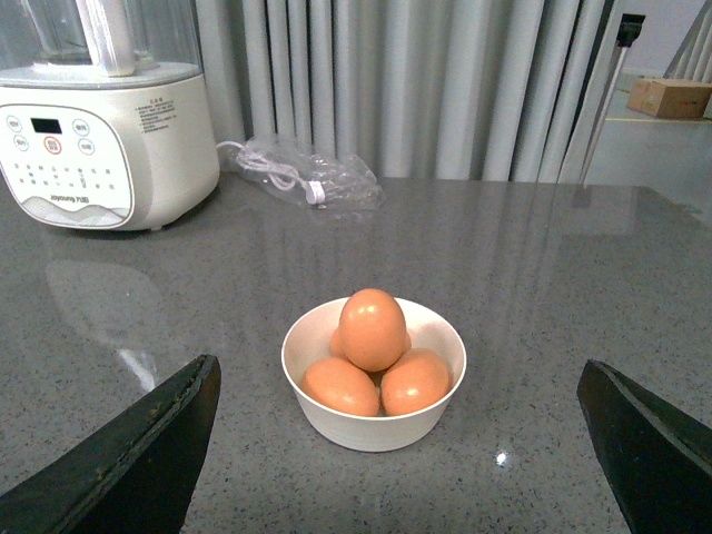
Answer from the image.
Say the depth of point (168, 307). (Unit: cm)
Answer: ~40.7 cm.
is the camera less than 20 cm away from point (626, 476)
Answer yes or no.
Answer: Yes.
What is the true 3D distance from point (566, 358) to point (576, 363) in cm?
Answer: ~0.8 cm.
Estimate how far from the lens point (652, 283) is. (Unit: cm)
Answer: ~46.1 cm.
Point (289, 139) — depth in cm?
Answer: ~70.5 cm.
